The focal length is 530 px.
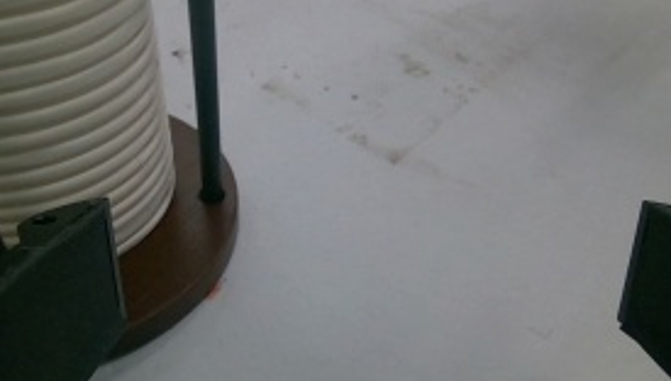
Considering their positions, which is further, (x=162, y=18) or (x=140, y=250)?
(x=162, y=18)

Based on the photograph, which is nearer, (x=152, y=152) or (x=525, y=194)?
(x=152, y=152)

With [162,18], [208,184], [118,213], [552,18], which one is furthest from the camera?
[552,18]

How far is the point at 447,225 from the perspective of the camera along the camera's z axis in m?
0.19

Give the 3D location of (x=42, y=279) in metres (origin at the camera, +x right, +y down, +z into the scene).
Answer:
(-0.037, 0.011, 0.065)

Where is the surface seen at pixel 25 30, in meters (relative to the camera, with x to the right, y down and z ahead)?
(-0.059, -0.031, 0.101)

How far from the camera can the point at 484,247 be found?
18.7 cm

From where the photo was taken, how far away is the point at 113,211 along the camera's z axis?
14.0cm

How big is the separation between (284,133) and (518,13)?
0.643ft

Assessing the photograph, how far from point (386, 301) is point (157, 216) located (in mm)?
75

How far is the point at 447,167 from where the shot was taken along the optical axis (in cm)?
21.7

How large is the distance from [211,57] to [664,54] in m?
0.29

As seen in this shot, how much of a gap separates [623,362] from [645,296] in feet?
0.30

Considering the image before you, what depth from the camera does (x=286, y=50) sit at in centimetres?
26.9

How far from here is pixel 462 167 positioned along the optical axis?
0.22 metres

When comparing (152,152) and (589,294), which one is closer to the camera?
(152,152)

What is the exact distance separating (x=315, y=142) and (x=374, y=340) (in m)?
0.09

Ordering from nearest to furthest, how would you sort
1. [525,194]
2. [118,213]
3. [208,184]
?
[118,213] < [208,184] < [525,194]

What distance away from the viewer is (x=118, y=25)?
118 millimetres

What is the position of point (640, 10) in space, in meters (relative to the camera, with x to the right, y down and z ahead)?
(0.204, -0.120, 0.362)

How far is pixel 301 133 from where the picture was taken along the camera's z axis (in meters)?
0.22

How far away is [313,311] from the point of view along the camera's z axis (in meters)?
0.16

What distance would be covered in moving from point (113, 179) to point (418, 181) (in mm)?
116
